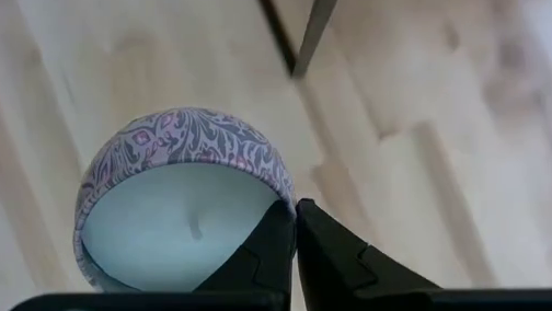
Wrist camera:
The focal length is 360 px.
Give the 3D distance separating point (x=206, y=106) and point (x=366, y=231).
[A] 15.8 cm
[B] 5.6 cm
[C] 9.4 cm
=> [A] 15.8 cm
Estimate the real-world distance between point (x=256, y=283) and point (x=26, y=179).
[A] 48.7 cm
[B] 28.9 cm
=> [B] 28.9 cm
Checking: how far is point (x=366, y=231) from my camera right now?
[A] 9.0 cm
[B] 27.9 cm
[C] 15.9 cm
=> [B] 27.9 cm
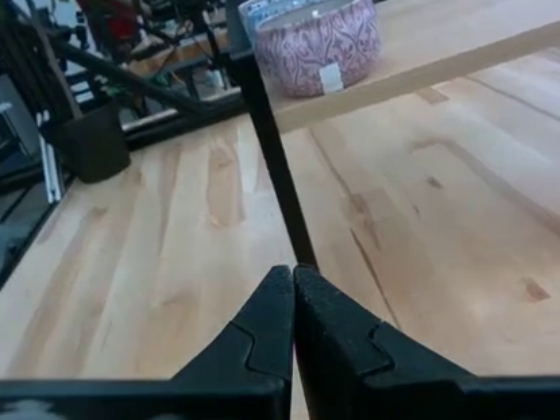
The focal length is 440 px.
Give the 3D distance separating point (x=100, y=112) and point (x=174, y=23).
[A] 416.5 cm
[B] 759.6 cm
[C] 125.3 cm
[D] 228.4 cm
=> [C] 125.3 cm
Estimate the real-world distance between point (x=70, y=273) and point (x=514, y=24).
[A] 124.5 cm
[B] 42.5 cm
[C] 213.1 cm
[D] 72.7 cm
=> [B] 42.5 cm
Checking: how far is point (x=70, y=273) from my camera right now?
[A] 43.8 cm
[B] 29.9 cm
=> [A] 43.8 cm
